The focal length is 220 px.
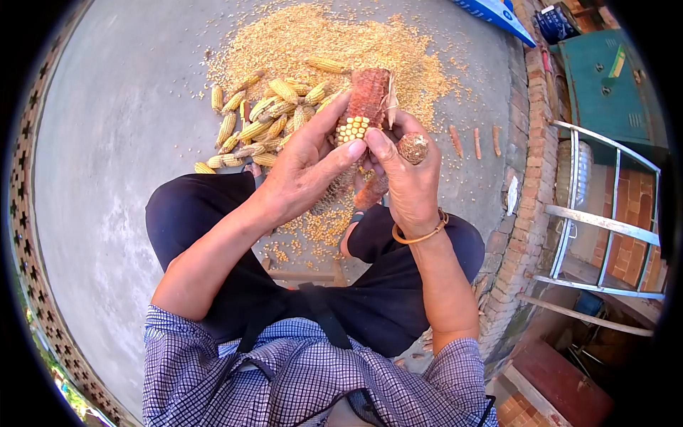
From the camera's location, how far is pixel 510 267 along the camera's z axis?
866 millimetres

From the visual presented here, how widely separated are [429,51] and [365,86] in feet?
2.728

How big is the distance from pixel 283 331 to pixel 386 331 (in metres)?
0.183

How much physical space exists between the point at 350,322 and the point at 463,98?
3.014 ft

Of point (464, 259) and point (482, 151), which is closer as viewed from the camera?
point (464, 259)

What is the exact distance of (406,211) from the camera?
0.689ft

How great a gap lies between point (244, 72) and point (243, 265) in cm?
63.1

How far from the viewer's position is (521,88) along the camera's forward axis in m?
0.760

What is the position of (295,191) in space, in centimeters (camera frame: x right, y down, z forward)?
(-4.0, -1.7, 18.2)

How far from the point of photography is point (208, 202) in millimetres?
261

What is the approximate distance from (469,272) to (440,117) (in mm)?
656

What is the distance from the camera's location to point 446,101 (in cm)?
72.6

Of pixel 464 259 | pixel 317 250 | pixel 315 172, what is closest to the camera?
pixel 315 172

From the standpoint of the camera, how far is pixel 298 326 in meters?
0.330

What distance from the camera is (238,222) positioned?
19.4 cm

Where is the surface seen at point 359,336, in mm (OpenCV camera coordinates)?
(33, 232, 359)

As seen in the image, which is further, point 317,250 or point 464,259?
point 317,250

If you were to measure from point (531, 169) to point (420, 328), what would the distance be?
104.3 centimetres

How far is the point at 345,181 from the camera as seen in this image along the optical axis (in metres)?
0.223

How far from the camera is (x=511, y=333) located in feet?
3.120

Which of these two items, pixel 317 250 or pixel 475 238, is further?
pixel 317 250

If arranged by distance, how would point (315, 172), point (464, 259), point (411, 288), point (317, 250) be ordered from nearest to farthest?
point (315, 172) → point (464, 259) → point (411, 288) → point (317, 250)

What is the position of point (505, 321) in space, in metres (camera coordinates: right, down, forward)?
(0.963, 0.648, 0.902)
